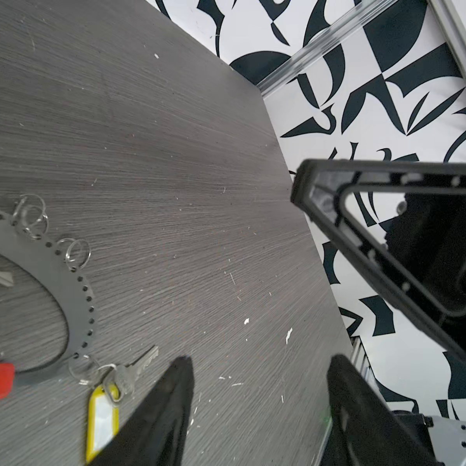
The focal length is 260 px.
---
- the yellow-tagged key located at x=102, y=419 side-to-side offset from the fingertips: 0.11 m to the left.
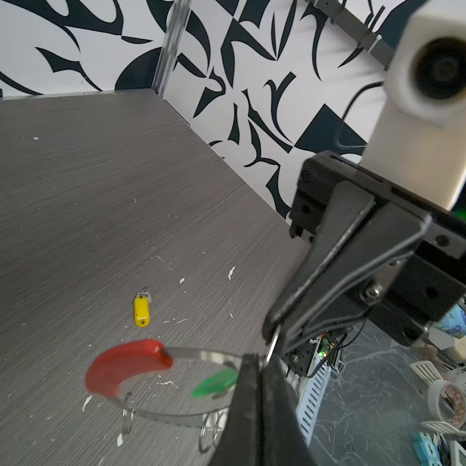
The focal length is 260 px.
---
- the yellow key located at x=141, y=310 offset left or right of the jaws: 0.19 m to the left.
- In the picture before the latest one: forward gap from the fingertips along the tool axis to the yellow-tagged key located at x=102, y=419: 0.05 m.
